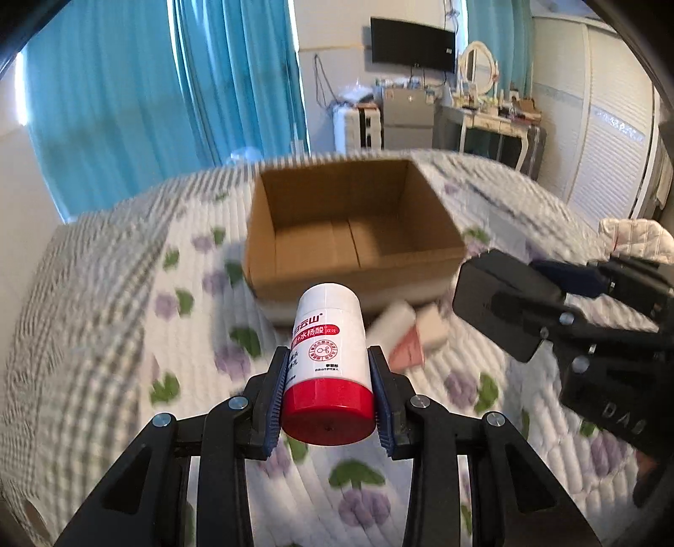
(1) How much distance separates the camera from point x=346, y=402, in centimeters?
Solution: That's 7.8 cm.
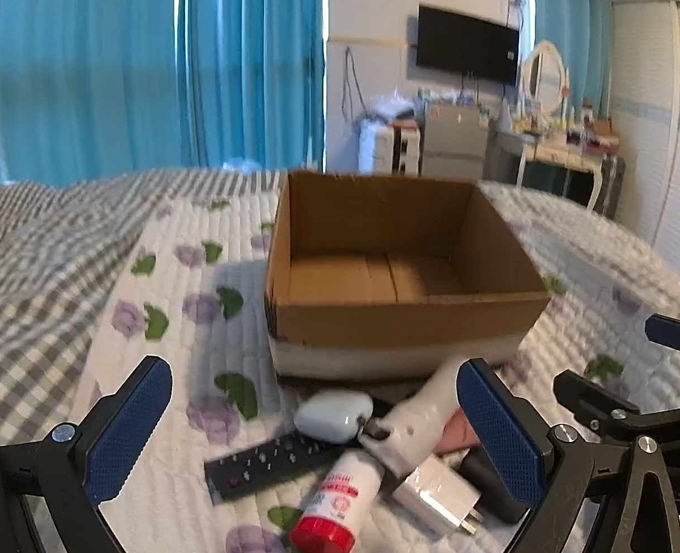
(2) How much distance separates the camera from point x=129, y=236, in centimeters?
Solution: That's 36.6 cm.
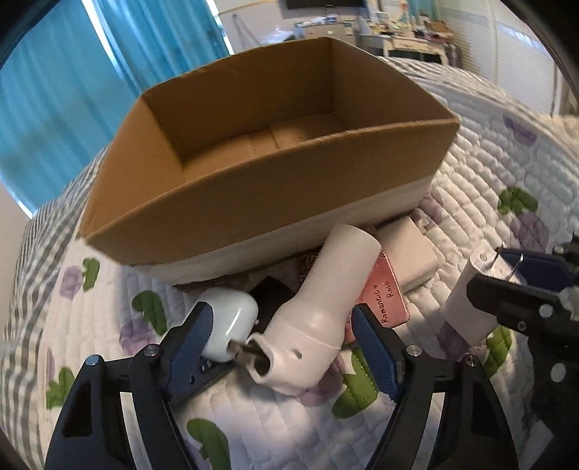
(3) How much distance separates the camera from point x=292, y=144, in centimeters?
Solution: That's 23.0 cm.
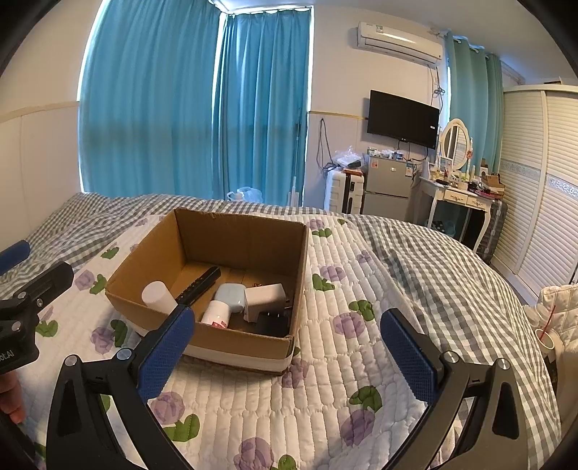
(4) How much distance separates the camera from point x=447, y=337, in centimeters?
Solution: That's 18.2 cm.
